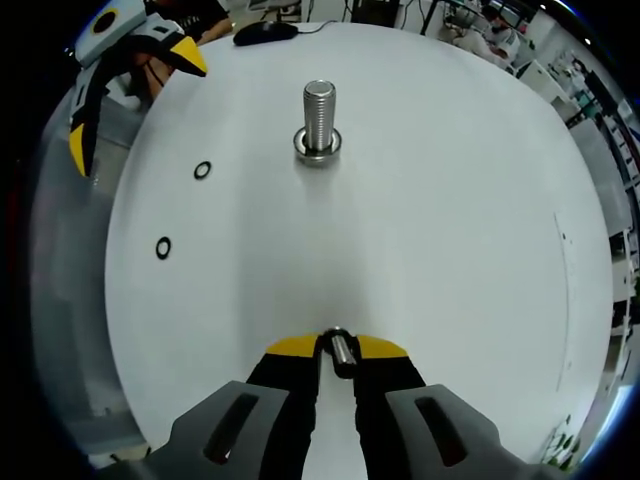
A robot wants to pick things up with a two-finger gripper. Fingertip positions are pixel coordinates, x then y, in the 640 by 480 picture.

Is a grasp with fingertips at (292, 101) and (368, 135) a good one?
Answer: Yes

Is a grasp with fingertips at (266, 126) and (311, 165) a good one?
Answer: No

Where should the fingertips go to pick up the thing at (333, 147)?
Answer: [[288, 124], [350, 126]]

